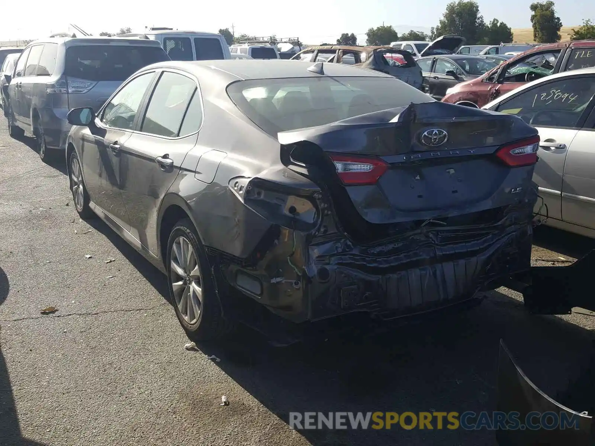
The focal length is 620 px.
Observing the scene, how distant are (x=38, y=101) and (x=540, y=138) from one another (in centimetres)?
764

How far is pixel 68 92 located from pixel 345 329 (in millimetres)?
7284

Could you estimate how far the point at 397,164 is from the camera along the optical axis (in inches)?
123

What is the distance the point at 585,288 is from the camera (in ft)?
11.6

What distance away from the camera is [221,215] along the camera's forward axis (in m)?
3.31

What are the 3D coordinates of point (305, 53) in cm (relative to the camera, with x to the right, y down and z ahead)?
(23, -482, 1747)

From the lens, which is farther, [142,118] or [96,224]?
[96,224]

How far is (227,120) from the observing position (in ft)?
12.0

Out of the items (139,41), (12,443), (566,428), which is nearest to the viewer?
(566,428)

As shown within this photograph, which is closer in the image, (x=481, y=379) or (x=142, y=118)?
(x=481, y=379)

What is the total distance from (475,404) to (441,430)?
31cm

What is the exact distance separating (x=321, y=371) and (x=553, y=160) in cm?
288

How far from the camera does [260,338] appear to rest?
3986 mm

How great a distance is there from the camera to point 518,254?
11.5ft

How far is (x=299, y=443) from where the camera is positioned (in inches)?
116

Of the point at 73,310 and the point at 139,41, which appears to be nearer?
the point at 73,310

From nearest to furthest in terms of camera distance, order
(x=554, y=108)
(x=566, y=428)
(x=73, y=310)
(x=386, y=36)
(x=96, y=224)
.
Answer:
(x=566, y=428), (x=73, y=310), (x=554, y=108), (x=96, y=224), (x=386, y=36)

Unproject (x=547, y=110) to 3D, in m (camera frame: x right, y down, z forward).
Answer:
(2.27, -1.02, 5.59)

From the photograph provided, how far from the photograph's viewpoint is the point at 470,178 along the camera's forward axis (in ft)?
11.0

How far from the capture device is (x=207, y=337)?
378 cm

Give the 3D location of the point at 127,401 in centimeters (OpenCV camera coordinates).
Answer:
(-92, 97, 334)

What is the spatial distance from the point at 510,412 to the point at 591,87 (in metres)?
3.68

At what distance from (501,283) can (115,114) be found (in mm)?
3540
